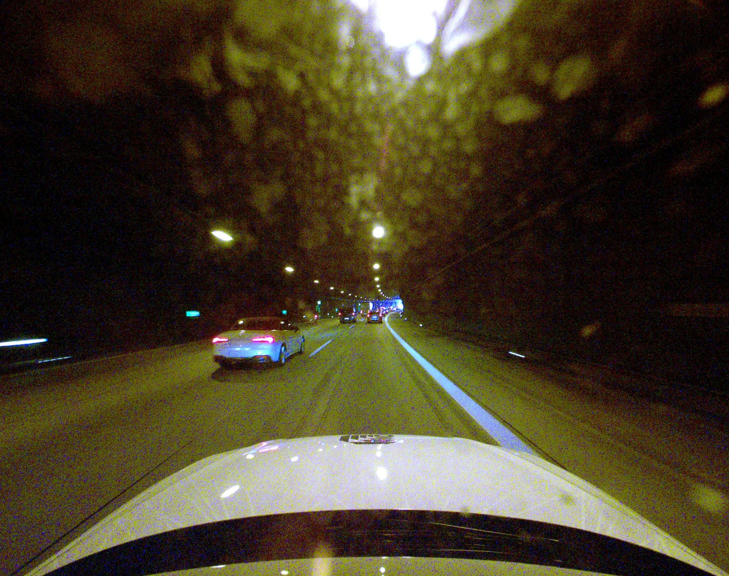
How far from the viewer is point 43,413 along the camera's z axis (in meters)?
5.04

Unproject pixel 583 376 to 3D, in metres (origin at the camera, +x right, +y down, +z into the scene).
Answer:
(4.48, 1.79, 6.69)

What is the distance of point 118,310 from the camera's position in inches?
558

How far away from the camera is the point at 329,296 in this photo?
230 ft

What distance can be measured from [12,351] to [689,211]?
54.8 feet

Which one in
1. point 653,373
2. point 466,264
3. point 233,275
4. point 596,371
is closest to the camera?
point 653,373

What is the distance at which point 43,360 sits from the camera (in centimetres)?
1009

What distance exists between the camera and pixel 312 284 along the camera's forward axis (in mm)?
42310

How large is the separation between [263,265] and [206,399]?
61.9ft

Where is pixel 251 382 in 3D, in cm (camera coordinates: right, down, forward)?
(-246, 202, 702)

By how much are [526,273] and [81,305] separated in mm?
16174

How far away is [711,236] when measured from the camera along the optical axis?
510 cm

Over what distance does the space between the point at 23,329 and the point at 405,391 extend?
39.9 feet

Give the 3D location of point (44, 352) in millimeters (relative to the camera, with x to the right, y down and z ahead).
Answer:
(-10632, 2130, 10753)

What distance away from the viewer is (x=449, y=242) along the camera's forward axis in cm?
1902

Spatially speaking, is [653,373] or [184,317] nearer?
[653,373]

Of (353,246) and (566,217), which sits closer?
(566,217)

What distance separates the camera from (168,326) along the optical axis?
57.7 feet

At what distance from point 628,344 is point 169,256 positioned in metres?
19.2

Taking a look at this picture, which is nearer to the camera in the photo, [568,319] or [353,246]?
[568,319]

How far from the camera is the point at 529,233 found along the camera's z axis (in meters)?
10.8

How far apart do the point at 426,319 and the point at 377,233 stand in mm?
19155

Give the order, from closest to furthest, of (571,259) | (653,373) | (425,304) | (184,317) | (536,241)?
(653,373) → (571,259) → (536,241) → (184,317) → (425,304)
